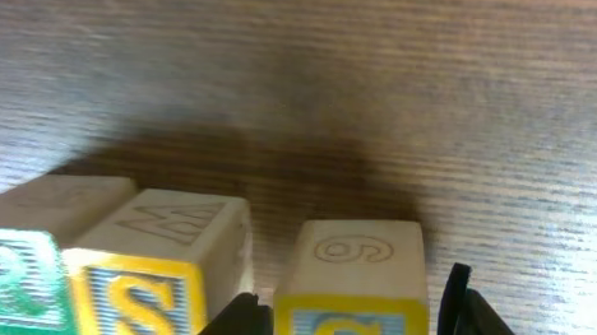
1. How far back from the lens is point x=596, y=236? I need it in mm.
approximately 94 millimetres
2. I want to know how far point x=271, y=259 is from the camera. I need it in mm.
approximately 116 millimetres
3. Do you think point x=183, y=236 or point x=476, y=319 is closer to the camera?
point x=476, y=319
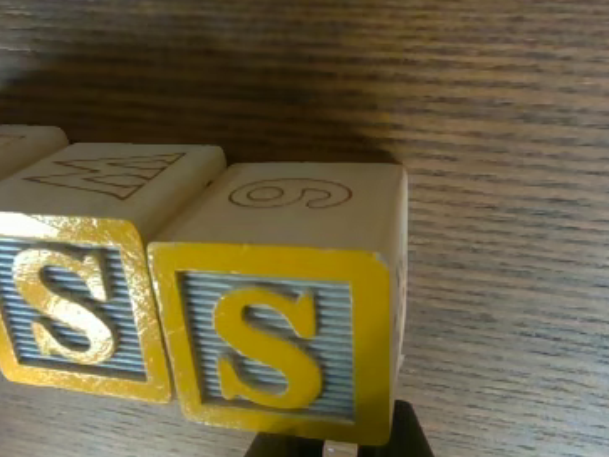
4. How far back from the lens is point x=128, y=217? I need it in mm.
approximately 68 millimetres
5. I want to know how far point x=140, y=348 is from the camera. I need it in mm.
approximately 77 millimetres
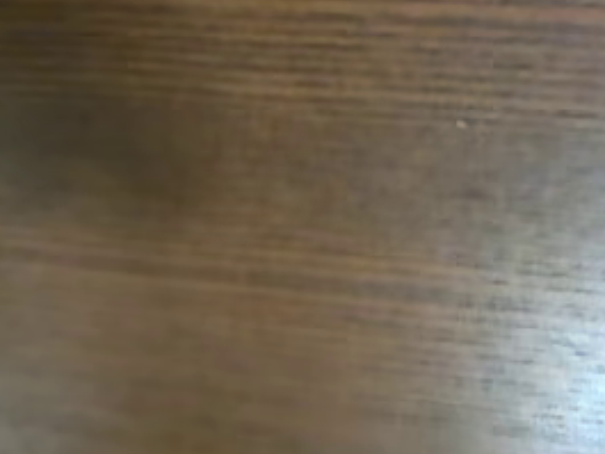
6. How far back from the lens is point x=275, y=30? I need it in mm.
approximately 110 millimetres
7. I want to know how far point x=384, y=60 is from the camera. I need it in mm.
approximately 111 millimetres
